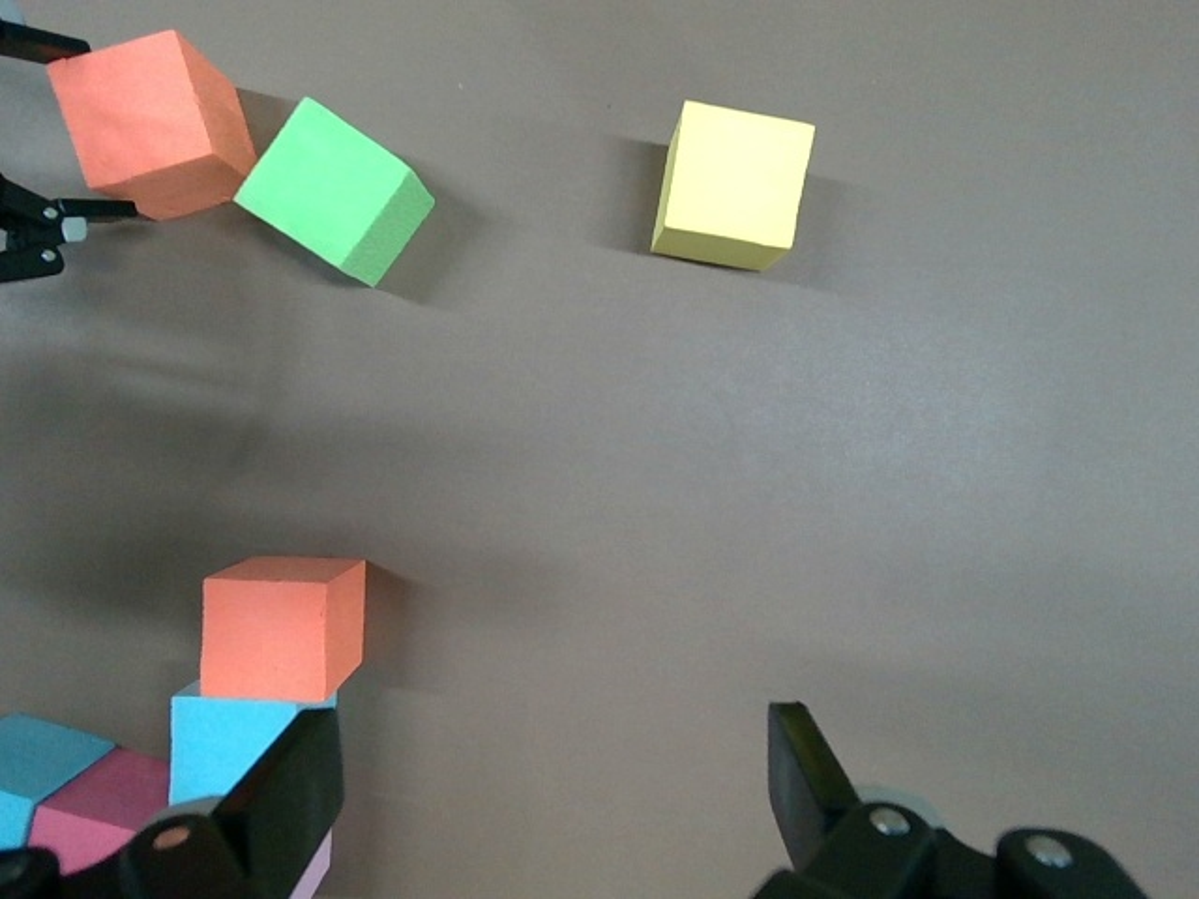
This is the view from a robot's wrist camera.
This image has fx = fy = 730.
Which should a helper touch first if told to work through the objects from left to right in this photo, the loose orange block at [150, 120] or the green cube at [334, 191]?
the loose orange block
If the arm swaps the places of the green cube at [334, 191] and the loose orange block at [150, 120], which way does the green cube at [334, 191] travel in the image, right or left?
left
